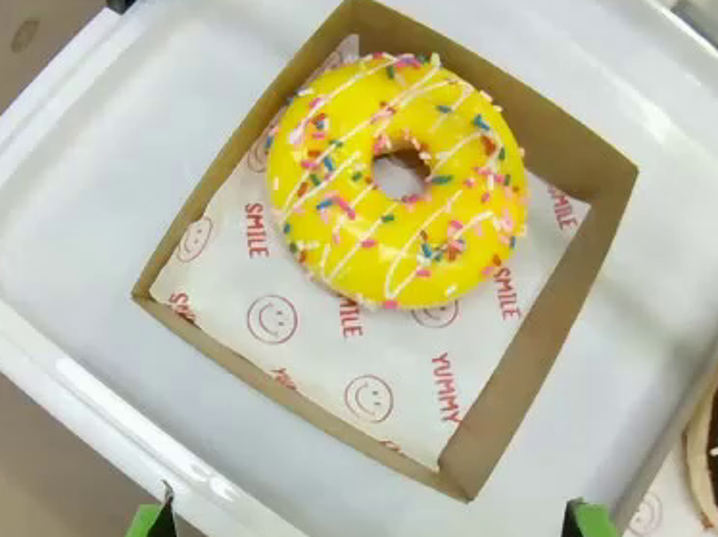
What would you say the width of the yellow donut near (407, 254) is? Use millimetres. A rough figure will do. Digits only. 89
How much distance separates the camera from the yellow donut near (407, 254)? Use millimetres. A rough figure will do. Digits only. 221
